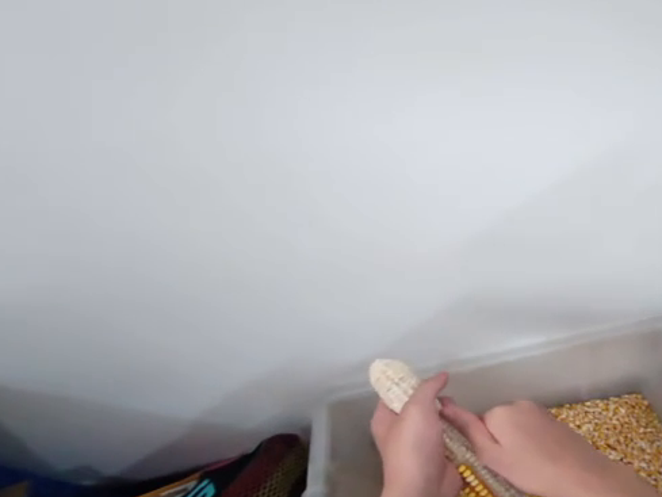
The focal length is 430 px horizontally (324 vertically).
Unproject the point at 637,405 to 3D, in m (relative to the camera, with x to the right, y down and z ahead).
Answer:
(0.500, 0.356, 0.578)

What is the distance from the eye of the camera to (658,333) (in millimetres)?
463

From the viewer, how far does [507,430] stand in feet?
0.911

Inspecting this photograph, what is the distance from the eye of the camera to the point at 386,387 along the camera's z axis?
347mm

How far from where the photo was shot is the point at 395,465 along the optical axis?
0.281 meters

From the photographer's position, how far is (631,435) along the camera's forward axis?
53.5 cm

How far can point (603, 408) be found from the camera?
59.6 cm

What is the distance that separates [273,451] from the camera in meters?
0.583

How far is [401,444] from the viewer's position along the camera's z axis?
28.8 cm

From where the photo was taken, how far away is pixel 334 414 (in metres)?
0.537
